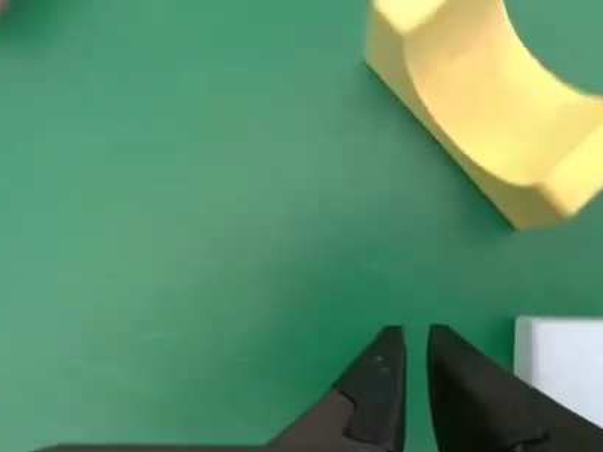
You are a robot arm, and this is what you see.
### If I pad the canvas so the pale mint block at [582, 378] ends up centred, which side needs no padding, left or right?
left

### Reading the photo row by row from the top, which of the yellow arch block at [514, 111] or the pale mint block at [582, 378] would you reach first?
the yellow arch block

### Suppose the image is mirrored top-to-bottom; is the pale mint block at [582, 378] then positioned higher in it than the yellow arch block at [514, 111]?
yes

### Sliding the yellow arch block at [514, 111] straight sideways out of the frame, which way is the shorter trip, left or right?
right

